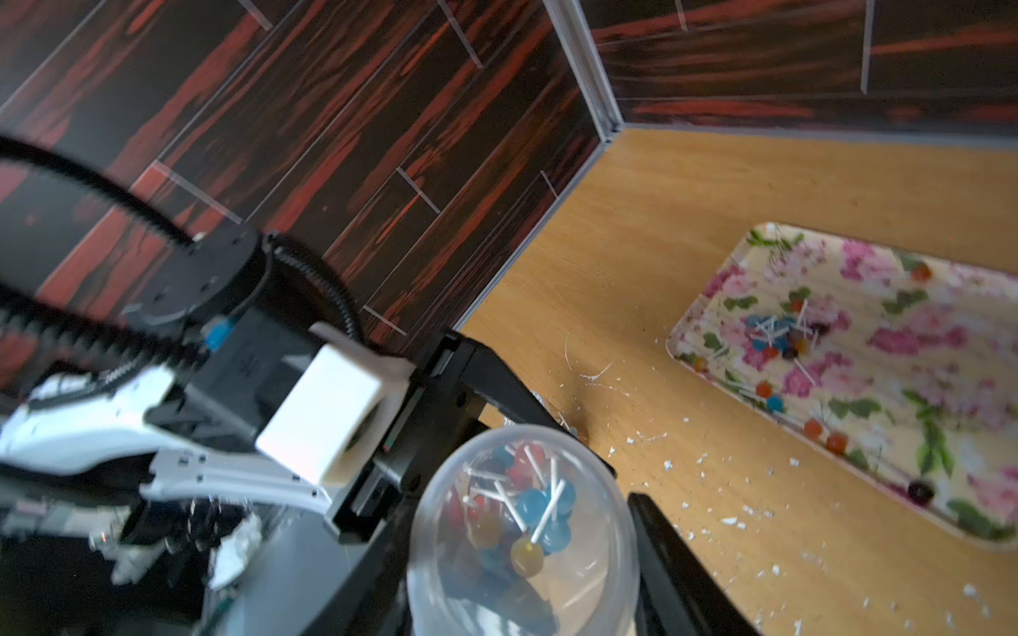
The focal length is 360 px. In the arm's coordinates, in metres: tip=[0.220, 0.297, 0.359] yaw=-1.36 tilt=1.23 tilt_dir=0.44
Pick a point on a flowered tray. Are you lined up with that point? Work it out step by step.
Flowered tray: at (885, 374)
Going straight down, the gripper lands at: (517, 518)
Error right in the picture ≈ 0.196 m
Error up in the picture ≈ 0.155 m
Picture right, in the arm's axes = (cos(yaw), sin(yaw)) = (cos(-1.36), sin(-1.36)) = (0.209, -0.978)
Picture up, in the arm's axes = (-sin(yaw), cos(yaw)) = (0.978, 0.209)
Move = error right × picture right + error up × picture up = 0.196 × (0.209, -0.978) + 0.155 × (0.978, 0.209) = (0.193, -0.159) m
New position = tip + move = (0.220, 0.297) + (0.193, -0.159) = (0.413, 0.138) m
Distance to move = √(0.193² + (-0.159)²) = 0.250 m
Lined up (within 0.02 m)? 0.250 ≥ 0.02, so no
